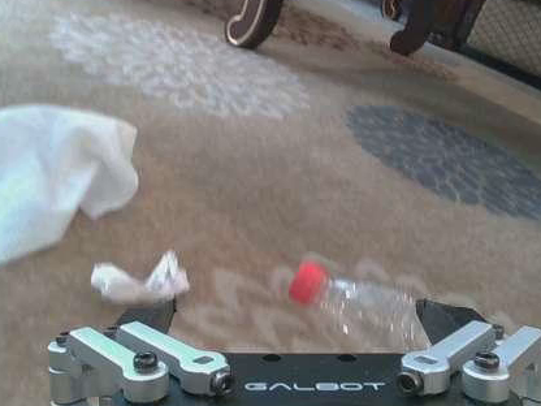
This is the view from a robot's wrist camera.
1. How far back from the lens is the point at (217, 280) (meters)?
0.421 meters.
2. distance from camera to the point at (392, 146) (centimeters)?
81.6 centimeters.
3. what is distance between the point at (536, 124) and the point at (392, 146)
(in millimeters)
662 millimeters.
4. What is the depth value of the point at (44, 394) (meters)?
0.296 meters.
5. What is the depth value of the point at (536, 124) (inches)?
49.8 inches.
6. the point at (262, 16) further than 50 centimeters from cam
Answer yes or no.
Yes.
